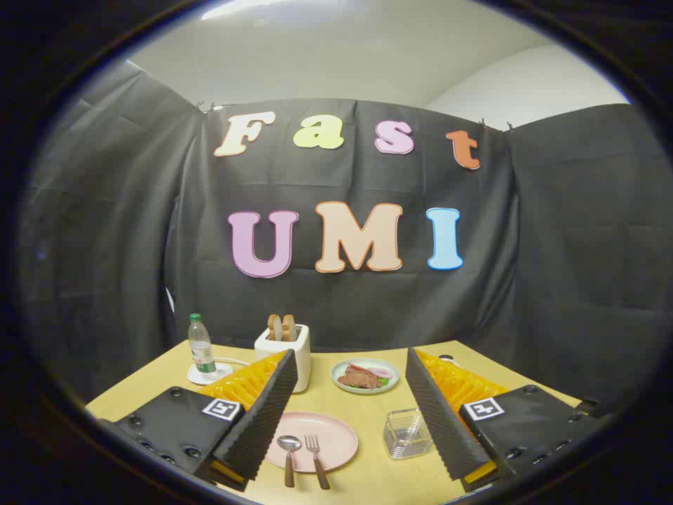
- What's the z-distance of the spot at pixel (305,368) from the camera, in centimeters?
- It's about 53.1 centimeters away.
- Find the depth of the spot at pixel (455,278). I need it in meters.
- Looks like 0.909 meters.
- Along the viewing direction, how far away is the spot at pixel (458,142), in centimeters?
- Close to 98.8 centimeters.
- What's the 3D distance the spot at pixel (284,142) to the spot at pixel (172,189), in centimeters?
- Just about 63.2 centimeters.
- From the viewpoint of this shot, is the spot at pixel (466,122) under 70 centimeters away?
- No
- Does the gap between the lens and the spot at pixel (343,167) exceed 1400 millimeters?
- No
